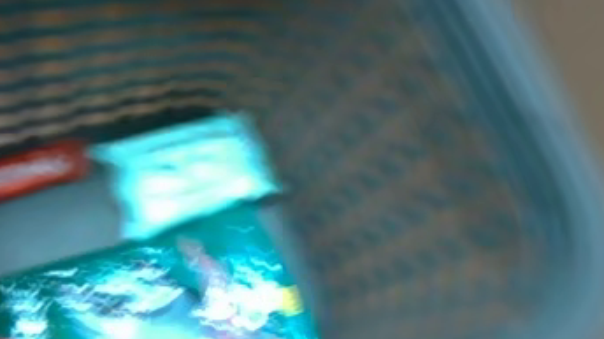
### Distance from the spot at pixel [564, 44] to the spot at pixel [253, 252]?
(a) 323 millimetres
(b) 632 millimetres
a

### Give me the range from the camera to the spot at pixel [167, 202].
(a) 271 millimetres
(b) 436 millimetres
b

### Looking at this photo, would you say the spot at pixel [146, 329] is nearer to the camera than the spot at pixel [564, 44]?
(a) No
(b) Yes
b

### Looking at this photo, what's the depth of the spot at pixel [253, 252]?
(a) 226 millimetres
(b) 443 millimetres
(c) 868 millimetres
b

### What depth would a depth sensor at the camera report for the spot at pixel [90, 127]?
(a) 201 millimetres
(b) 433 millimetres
b

